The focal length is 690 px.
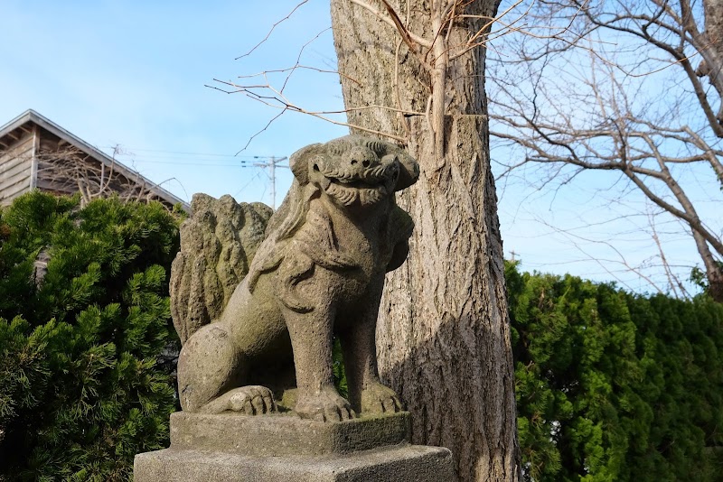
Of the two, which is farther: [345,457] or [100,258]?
[100,258]

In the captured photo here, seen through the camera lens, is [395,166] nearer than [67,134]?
Yes

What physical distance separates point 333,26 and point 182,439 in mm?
3075

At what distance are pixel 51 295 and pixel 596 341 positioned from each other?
397 cm

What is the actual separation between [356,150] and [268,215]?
2.71 ft

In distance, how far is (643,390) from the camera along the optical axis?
5.96 metres

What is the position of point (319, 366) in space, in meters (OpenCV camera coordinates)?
(-0.13, 0.40, 2.21)

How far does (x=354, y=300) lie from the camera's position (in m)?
2.26

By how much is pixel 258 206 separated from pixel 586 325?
3.62 metres

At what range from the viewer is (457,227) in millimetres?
3826

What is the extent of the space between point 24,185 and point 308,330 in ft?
32.6

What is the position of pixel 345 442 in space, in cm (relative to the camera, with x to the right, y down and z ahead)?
(-5, 60, 207)

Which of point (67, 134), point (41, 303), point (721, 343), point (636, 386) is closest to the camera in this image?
point (41, 303)

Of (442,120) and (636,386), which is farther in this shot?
(636,386)

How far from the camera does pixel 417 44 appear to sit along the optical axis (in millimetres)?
4070

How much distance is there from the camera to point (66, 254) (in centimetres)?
372

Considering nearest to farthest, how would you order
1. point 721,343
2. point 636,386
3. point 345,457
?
point 345,457
point 636,386
point 721,343

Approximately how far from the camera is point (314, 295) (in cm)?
218

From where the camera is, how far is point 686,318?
7.05m

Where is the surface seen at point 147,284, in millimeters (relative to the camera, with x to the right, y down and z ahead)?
(-1191, 244, 3850)

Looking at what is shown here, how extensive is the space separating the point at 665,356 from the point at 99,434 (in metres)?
5.08

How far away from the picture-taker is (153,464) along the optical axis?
7.59 feet

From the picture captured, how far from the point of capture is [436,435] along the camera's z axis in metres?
3.66
